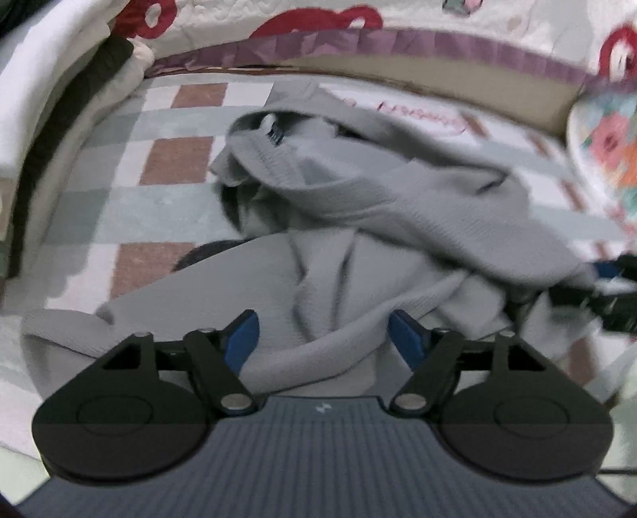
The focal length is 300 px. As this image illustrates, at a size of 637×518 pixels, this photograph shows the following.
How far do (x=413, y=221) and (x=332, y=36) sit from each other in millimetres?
358

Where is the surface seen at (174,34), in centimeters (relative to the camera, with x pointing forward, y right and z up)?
(32.1, -22.0, 32.2)

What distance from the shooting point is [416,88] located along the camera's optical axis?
0.44 m

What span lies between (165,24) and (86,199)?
294mm

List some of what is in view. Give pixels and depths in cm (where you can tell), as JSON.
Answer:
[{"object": "grey knit garment", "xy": [358, 207], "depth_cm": 16.9}, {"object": "checked mat", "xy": [167, 159], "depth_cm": 27.1}, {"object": "floral cloth", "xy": [609, 148]}]

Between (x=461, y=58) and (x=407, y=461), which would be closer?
(x=407, y=461)

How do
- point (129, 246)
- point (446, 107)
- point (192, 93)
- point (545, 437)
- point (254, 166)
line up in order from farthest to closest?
point (446, 107) → point (192, 93) → point (129, 246) → point (254, 166) → point (545, 437)

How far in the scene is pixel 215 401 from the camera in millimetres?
60

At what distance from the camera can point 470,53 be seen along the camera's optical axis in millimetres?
363

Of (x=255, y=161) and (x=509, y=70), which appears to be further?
(x=509, y=70)

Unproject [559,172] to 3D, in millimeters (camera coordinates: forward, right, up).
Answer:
(428, 460, 149)

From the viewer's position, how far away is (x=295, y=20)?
33.4cm

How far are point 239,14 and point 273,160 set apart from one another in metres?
0.31

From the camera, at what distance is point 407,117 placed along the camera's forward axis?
0.39m

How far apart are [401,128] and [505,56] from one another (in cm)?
35.3

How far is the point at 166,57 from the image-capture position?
13.91 inches

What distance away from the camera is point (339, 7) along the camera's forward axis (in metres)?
0.32

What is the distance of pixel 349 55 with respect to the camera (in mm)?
389
